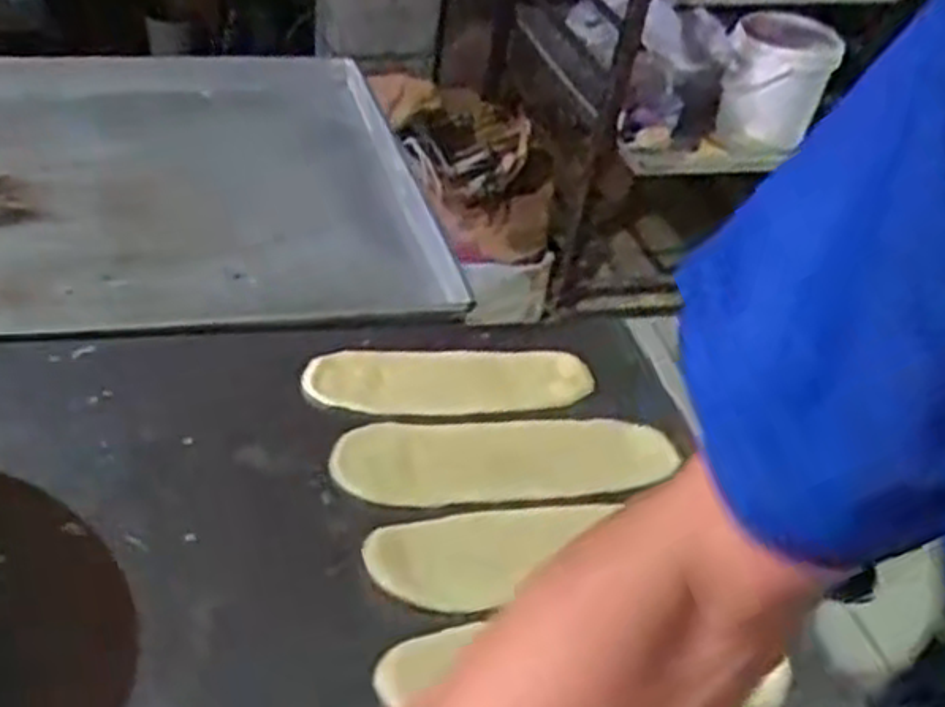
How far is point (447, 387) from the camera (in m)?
0.692
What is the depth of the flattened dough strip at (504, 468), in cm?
64.9
